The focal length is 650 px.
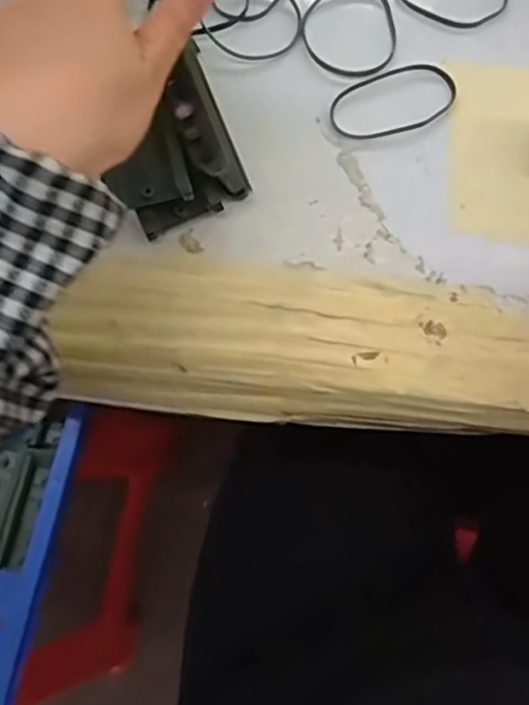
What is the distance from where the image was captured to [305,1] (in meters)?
0.363

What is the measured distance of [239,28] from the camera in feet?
1.200

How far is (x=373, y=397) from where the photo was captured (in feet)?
1.083

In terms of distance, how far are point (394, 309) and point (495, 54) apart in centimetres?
16.6

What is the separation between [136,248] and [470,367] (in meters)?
0.183

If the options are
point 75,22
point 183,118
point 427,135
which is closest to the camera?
point 75,22

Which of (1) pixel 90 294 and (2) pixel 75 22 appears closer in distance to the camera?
(2) pixel 75 22

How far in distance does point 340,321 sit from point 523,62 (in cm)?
19.0

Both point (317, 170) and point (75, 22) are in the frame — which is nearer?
point (75, 22)

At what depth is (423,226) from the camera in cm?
33.9

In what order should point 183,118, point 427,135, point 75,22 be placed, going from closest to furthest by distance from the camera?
point 75,22, point 183,118, point 427,135

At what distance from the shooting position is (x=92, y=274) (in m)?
0.343

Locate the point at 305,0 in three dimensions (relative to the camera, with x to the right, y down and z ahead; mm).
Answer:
(24, -212, 363)

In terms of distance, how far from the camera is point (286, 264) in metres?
0.339

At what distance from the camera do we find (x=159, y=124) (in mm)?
317

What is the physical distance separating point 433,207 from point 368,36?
0.371 ft

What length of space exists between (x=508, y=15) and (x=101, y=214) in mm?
287

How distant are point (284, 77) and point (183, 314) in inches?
5.98

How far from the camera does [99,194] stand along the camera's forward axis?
8.54 inches

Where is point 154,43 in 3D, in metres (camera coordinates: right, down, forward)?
(-0.046, -0.129, 0.258)

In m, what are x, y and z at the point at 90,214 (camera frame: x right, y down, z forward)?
(-0.059, -0.047, 0.217)

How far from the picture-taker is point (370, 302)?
0.334m

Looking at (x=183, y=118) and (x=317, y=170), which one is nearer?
(x=183, y=118)
